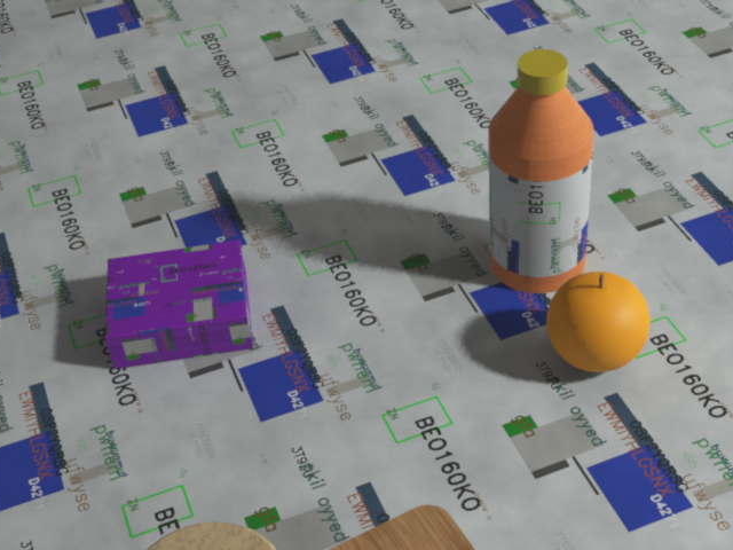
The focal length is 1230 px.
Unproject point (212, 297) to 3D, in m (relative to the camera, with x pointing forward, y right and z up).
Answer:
(0.795, -0.099, -0.014)

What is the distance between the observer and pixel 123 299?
0.800 m

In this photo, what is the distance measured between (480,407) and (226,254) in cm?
20.3

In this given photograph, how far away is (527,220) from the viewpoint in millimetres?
777

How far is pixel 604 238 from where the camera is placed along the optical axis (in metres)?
0.853

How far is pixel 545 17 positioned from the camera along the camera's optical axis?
1068mm

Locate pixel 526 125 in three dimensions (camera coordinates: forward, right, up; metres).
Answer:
(0.741, 0.097, 0.090)

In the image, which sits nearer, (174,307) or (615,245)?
(174,307)

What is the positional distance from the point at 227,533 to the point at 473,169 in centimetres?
44.3

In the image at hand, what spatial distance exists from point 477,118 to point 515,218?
0.207m

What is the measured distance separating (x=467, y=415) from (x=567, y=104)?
19.8cm

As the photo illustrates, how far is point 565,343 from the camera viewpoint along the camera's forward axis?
0.737 m

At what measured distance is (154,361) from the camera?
31.31 inches

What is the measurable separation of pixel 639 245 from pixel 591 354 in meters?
0.143

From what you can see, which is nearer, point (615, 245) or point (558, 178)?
point (558, 178)

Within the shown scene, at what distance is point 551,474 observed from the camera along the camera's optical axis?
707mm

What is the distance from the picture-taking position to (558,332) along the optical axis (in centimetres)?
74.0

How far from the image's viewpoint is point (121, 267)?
2.701 ft

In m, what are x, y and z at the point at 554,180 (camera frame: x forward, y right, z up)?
(0.753, 0.116, 0.058)

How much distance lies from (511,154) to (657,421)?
0.183 meters
